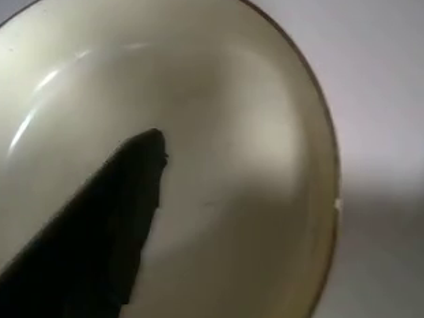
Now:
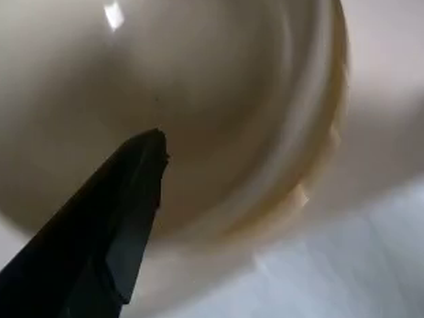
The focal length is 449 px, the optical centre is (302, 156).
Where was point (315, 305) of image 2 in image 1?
out of view
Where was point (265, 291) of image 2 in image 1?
out of view
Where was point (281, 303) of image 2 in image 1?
out of view
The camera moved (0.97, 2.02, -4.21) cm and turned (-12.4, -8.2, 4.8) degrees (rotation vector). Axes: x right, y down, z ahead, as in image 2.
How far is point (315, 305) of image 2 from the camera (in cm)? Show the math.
Match in image 1: out of view, so can't triangulate
Depth ≈ 59.5 cm
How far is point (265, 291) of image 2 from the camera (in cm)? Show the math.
Match in image 1: out of view, so can't triangulate
Depth ≈ 62.2 cm
